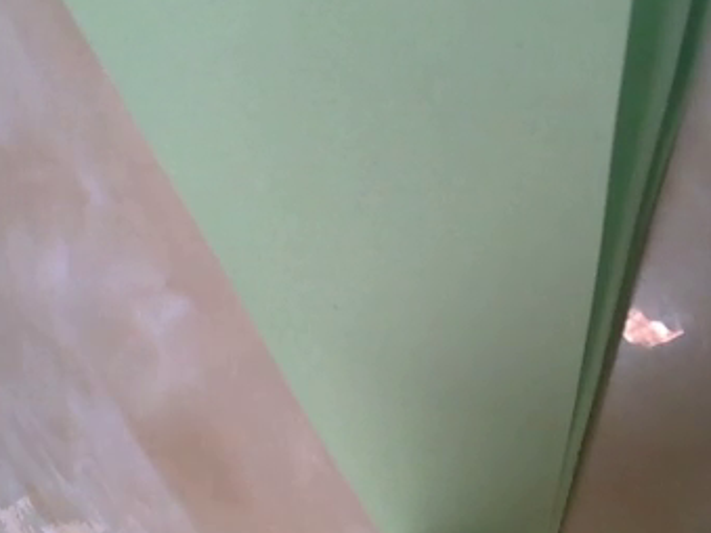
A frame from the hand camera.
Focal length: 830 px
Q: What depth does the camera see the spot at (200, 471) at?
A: Somewhere near 121 mm.
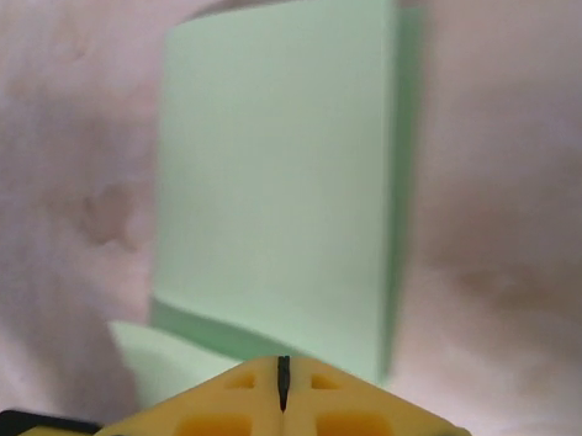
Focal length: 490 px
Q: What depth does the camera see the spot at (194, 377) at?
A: Somewhere near 174 mm.
